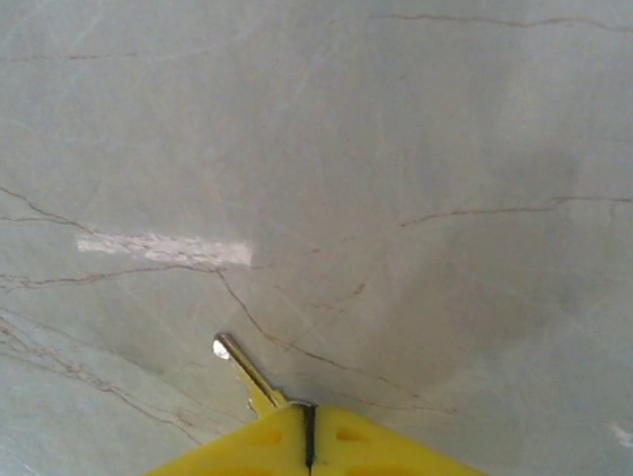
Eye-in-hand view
1. Can you see whether point (66, 418) or point (489, 203) is farther from the camera?
a: point (489, 203) b: point (66, 418)
b: point (66, 418)
2. camera to point (469, 99) distance pls
a: 0.069 m b: 0.032 m
a: 0.069 m
3. what is distance of the key located at (243, 374) to the camera
a: 0.045 m b: 0.093 m
b: 0.093 m
4. Tell me the distance from the camera to point (181, 57).
a: 0.073 m b: 0.046 m c: 0.115 m d: 0.181 m
a: 0.073 m
5. Give me the depth of point (536, 307).
a: 0.125 m b: 0.080 m
b: 0.080 m
6. What's the camera's distance to point (545, 305)?
a: 0.080 m b: 0.146 m
a: 0.080 m
